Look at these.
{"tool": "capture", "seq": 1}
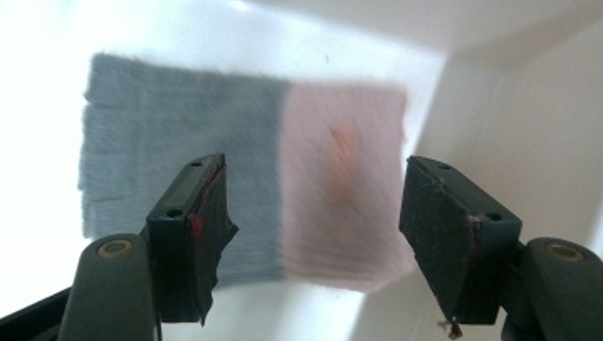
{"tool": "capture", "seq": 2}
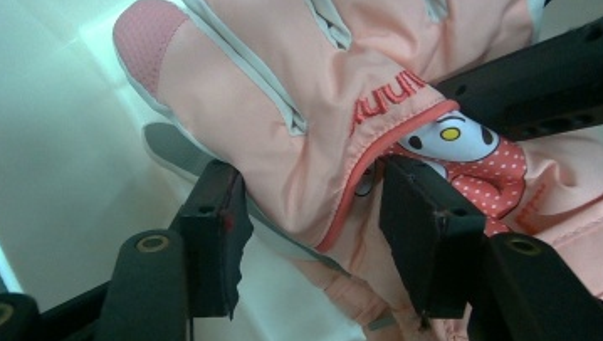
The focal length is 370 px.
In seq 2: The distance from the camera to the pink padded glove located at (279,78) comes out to 95 millimeters.
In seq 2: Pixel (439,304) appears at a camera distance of 76 millimeters.
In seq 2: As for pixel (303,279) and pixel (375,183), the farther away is pixel (303,279).
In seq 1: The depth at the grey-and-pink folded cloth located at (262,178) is 189 millimeters.
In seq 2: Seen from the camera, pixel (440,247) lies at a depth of 71 millimeters.
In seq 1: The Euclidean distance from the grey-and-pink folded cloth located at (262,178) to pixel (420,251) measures 106 millimeters.
